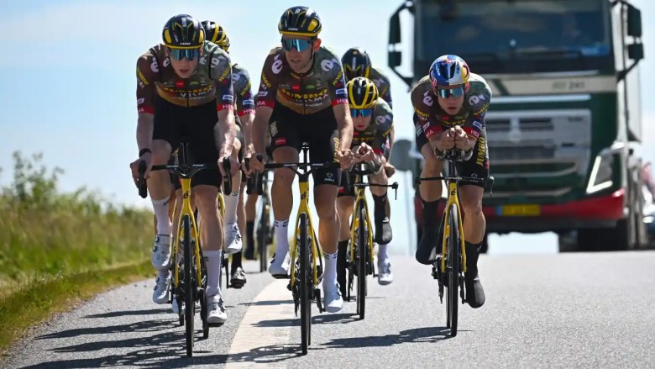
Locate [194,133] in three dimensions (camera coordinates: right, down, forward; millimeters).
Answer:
(-829, -319, 17891)

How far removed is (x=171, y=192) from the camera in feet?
67.1

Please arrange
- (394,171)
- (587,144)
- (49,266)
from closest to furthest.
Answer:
(394,171) < (49,266) < (587,144)

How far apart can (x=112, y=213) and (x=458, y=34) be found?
1775 centimetres

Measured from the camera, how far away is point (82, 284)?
2489 cm

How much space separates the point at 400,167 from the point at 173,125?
22044 millimetres

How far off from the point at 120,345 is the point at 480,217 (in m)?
3.42

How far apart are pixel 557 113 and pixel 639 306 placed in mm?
17522

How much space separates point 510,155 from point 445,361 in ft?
78.9

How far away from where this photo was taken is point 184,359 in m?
15.6

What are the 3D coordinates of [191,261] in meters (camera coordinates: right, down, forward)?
(-0.77, 0.44, 16.25)

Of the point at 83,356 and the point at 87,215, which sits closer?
the point at 83,356

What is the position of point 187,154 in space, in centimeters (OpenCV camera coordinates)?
(-86, -19, 1766)

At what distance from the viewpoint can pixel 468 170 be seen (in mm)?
19437

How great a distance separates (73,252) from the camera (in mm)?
35937

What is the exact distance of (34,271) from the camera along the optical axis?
32594 mm

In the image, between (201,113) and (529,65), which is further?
(529,65)

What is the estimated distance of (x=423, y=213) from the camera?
20.7 metres

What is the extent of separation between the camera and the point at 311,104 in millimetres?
19250

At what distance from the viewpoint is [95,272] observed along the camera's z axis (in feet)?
89.4

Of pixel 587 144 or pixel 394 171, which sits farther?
pixel 587 144

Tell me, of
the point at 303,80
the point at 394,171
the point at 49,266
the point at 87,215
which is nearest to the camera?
the point at 303,80

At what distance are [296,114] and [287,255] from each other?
122cm
